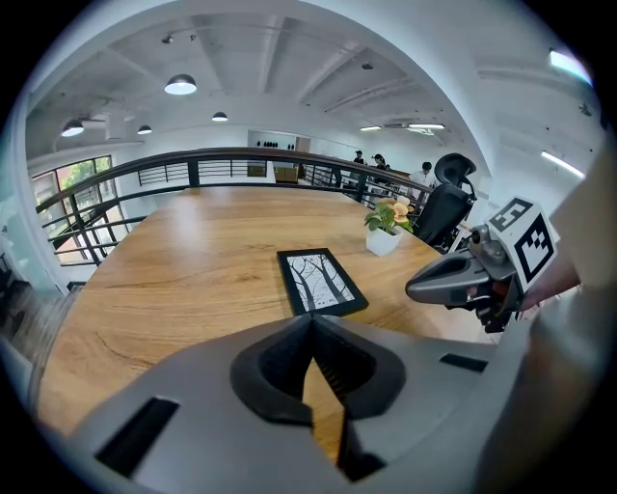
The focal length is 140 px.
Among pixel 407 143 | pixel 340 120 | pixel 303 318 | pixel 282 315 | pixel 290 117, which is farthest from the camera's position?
pixel 340 120

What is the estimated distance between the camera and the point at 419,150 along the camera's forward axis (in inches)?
139.86

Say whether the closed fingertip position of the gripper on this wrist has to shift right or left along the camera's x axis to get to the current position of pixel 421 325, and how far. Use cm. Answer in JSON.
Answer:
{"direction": "right", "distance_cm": 17.8}

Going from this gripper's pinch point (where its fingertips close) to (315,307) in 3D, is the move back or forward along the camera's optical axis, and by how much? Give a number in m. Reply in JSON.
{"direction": "forward", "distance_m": 0.081}

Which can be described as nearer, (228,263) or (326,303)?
(326,303)

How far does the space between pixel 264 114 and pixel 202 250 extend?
20.152ft

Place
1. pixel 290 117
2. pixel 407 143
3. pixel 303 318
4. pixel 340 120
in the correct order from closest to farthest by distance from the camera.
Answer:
pixel 303 318, pixel 407 143, pixel 290 117, pixel 340 120

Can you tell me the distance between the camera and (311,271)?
25.3 cm

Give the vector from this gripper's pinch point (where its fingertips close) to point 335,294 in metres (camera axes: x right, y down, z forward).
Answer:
(0.034, 0.024, 0.105)

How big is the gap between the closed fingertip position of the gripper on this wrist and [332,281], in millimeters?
133

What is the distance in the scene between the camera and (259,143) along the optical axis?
193.45 inches

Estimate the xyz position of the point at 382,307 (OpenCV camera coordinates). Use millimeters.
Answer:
(121, 103, 213)

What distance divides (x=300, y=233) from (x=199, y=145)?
6.206 meters

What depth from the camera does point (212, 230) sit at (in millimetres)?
329

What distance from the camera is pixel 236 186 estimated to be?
0.743m

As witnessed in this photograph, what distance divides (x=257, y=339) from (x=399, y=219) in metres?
0.326

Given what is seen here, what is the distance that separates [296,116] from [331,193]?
5.709m

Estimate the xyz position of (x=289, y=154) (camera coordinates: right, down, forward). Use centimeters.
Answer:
(-12.2, -58.1, 84.4)

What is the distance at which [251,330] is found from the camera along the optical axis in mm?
79

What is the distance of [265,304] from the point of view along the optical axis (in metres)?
0.191

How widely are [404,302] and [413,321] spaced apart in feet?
0.133

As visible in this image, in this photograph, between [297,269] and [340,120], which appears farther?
[340,120]

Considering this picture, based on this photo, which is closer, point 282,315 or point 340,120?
point 282,315

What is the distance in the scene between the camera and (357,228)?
482 mm

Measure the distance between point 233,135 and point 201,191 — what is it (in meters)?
5.523

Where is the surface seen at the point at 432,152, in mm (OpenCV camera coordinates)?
(3840, -2861, 3227)

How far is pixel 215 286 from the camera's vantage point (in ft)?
0.651
